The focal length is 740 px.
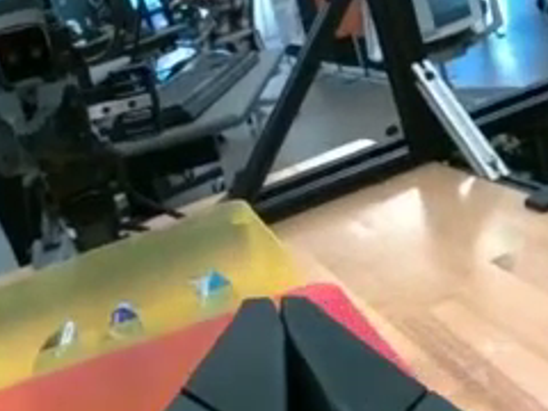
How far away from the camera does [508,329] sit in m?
0.470

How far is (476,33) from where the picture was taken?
3.733 m

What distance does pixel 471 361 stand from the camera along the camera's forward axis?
449 mm

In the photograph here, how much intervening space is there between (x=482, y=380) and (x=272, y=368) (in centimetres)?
37.5

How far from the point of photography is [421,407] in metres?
0.073

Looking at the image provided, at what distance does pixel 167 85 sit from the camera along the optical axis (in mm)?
1279

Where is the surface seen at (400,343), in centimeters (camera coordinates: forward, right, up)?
(49.1, 8.0, -8.9)

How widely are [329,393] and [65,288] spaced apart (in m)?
0.623

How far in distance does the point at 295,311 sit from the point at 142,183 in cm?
101.2

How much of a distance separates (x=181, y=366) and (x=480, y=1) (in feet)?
12.253

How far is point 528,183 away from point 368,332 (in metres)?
0.343

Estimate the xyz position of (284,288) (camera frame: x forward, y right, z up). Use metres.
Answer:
(0.510, 0.005, -0.057)

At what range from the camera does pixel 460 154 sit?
0.779m

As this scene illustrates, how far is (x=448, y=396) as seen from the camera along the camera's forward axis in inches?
16.70

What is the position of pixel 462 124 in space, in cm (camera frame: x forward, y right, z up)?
(75.1, 18.3, 8.0)

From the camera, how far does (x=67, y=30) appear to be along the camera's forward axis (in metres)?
0.568

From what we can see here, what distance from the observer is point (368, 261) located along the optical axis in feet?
2.045
